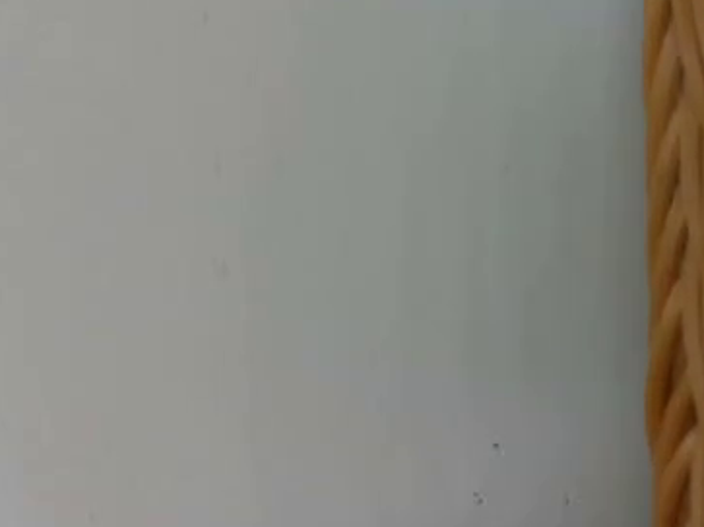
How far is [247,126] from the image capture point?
0.553ft

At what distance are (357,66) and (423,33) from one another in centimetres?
1.1

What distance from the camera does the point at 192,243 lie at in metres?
0.166

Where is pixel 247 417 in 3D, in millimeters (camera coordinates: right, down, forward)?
(-15, 22, 169)

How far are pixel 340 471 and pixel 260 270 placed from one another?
31mm

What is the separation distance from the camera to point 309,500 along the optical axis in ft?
0.560

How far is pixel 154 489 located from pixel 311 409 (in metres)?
0.024

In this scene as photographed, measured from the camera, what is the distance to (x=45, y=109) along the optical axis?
159mm

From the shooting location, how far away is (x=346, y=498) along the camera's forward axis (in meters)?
0.171

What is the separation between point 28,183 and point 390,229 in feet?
0.161

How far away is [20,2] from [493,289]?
0.075 meters

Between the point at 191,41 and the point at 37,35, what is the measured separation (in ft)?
0.064

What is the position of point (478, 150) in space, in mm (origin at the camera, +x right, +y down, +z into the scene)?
(19, -17, 174)

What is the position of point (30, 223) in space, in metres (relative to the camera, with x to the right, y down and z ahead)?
(-0.041, -0.005, 0.159)

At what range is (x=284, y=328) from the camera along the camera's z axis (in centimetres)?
17.0

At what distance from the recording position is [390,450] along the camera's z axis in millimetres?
172

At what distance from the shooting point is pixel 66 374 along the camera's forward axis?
0.528ft

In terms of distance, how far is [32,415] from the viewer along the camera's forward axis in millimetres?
159
